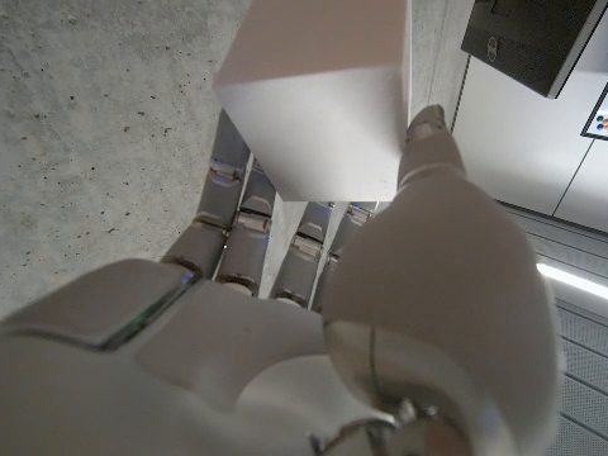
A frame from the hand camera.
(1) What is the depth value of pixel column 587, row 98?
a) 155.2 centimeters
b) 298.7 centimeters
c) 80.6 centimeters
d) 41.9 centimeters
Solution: a) 155.2 centimeters
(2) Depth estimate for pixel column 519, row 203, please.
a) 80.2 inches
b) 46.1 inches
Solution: a) 80.2 inches
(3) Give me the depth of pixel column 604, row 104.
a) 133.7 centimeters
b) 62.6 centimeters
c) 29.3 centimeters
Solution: a) 133.7 centimeters
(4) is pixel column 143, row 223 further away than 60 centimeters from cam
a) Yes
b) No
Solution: b) No
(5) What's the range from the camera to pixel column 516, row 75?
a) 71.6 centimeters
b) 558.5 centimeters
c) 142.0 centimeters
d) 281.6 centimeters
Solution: a) 71.6 centimeters
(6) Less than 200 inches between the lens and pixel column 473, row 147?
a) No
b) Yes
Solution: b) Yes
